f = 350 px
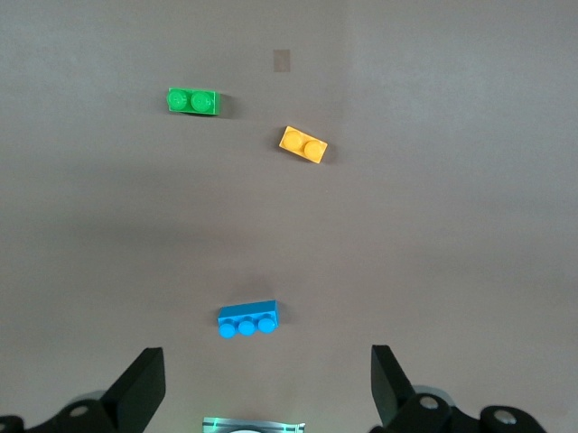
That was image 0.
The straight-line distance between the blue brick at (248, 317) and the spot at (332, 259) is 16.6cm.
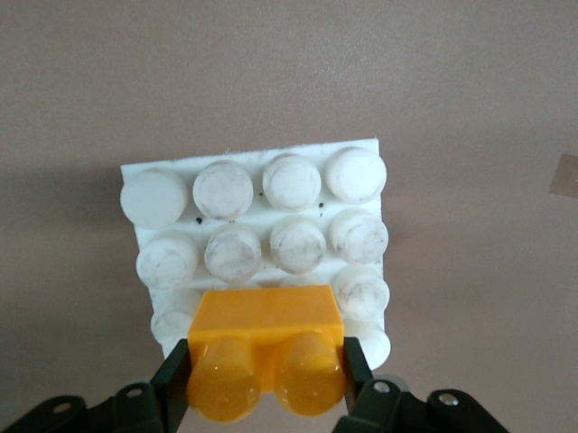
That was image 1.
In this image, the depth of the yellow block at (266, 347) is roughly 13.7cm.
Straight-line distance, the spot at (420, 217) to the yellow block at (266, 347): 11.5cm.
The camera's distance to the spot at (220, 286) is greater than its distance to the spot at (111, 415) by 7.7cm.
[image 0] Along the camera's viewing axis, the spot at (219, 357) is 62.8cm out.
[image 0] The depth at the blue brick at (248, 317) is 55.8cm.
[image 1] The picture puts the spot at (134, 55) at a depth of 15.9cm.
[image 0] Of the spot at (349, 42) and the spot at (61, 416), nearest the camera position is the spot at (61, 416).
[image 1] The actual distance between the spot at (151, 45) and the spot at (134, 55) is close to 0.9cm.
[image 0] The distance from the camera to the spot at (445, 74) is 50.4cm.
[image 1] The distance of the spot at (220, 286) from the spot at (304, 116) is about 9.6cm.
